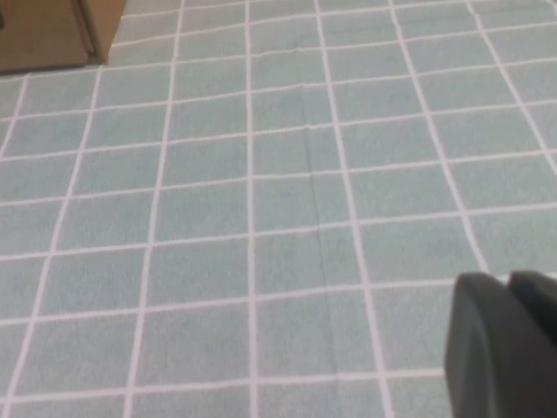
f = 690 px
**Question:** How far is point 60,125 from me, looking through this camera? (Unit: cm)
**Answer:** roughly 38.4 centimetres

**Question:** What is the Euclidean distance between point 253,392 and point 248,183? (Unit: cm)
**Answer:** roughly 11.4 centimetres

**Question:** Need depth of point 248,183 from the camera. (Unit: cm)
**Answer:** roughly 33.2 centimetres

